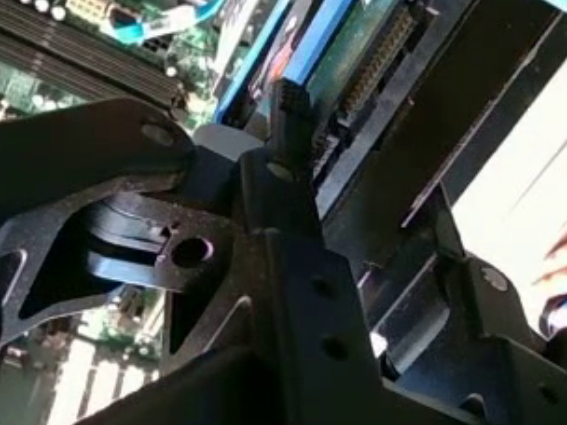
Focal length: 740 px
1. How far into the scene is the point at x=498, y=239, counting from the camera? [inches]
20.1 in
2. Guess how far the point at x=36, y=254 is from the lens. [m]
0.094 m
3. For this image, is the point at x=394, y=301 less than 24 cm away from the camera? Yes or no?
yes
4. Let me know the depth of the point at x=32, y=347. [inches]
19.2 in
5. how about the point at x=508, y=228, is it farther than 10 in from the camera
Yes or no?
yes
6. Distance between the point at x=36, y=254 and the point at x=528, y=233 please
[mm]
460 mm
